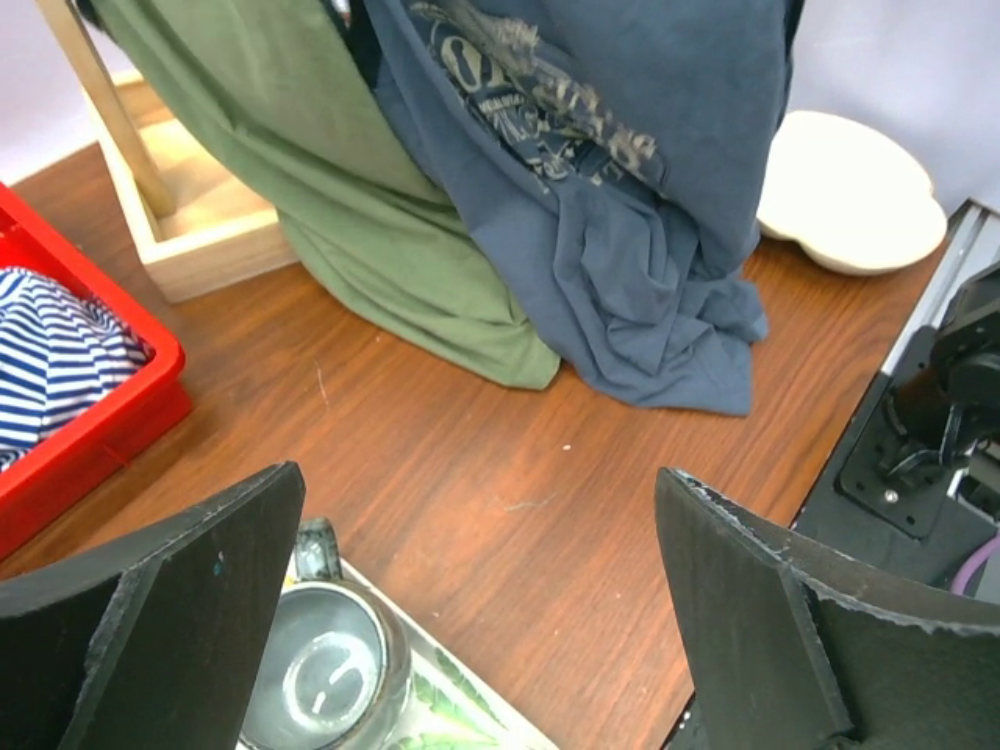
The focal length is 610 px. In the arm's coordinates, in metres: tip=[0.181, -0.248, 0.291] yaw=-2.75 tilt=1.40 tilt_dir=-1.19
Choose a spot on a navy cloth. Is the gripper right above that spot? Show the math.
Navy cloth: pixel (591, 133)
Going straight down, the gripper lands at: (469, 650)
Gap right in the image: about 0.070 m
Gap up in the image: about 0.292 m
Image right, in the arm's axes = (cos(yaw), sin(yaw)) = (cos(-2.75), sin(-2.75)) = (-0.924, -0.382)
Image up, in the arm's axes = (-sin(yaw), cos(yaw)) = (0.382, -0.924)
Move = gap right * image right + gap up * image up = 0.070 * (-0.924, -0.382) + 0.292 * (0.382, -0.924) = (0.047, -0.297) m
Goal = tip + move = (0.181, -0.248) + (0.047, -0.297) = (0.228, -0.545) m
Distance to move = sqrt(0.047^2 + (-0.297)^2) = 0.301 m
Lined up (within 0.02 m)? 0.301 >= 0.02, so no
